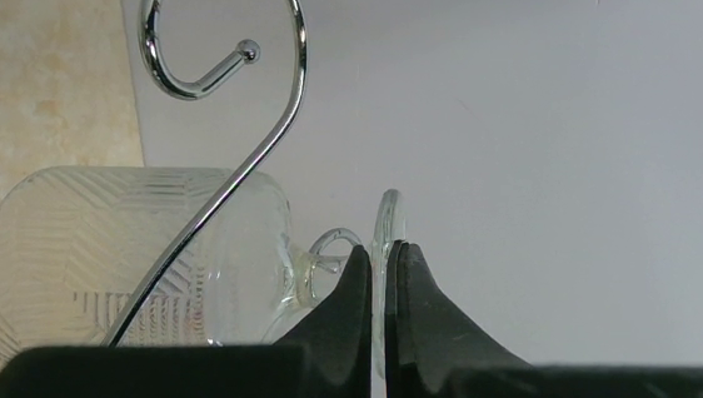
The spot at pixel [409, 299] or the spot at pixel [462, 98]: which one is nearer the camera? The spot at pixel [409, 299]
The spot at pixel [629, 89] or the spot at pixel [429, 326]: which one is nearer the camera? The spot at pixel [429, 326]
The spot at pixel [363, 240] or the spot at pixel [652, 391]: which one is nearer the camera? The spot at pixel [652, 391]
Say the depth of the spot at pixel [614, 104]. Approx. 352 mm
